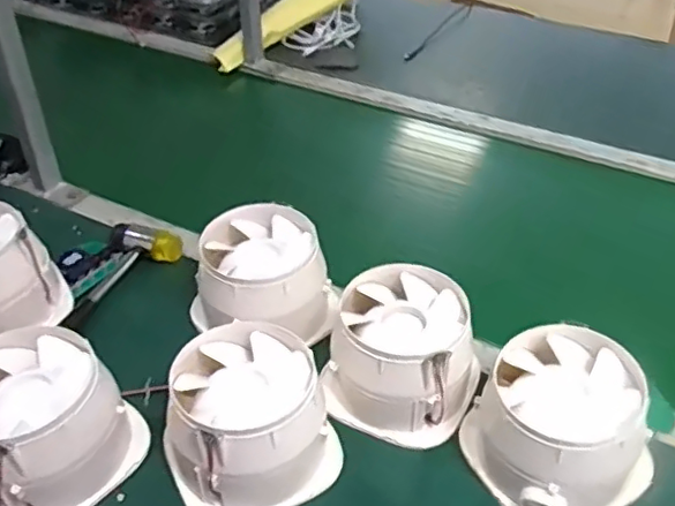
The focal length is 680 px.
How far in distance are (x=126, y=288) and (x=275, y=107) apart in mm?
563

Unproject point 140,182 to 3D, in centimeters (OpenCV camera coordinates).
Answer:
(-35.2, -12.5, 123.9)

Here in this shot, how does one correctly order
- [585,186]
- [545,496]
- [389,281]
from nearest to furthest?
[545,496]
[389,281]
[585,186]

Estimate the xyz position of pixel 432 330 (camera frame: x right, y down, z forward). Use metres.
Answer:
(0.082, 0.067, 0.586)

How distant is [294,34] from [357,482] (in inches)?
32.41

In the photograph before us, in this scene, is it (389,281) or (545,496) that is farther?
(389,281)

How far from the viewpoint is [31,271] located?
651mm

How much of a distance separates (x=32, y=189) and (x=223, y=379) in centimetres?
45.9

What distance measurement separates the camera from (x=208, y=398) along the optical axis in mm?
542

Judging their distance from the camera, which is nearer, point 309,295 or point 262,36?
point 309,295

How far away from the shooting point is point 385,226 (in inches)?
51.45

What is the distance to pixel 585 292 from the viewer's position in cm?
97.4

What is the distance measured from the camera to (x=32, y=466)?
19.65 inches

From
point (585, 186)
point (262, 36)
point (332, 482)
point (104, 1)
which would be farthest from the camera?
point (104, 1)

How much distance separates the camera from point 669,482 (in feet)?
1.81

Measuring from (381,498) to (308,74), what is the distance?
740 millimetres

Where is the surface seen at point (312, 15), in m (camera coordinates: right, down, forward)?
(-0.042, -0.403, 1.182)

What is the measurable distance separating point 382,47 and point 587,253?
0.49 m

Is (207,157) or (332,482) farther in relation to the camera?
(207,157)

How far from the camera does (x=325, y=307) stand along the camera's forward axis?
0.68 meters

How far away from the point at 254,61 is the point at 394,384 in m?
0.67

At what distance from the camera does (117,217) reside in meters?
0.80

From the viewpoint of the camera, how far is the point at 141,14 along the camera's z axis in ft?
3.94
